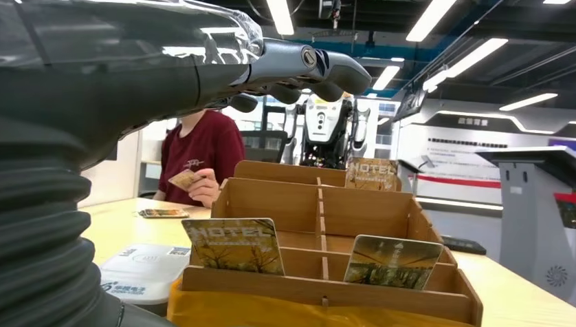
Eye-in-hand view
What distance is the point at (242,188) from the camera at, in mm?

Roughly 298 mm.

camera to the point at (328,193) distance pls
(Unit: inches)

Roughly 11.5 in.

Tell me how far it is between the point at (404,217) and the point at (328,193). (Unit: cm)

Roughly 8.0 cm.

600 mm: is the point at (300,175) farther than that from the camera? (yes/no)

No.

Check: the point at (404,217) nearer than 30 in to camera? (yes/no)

Yes.

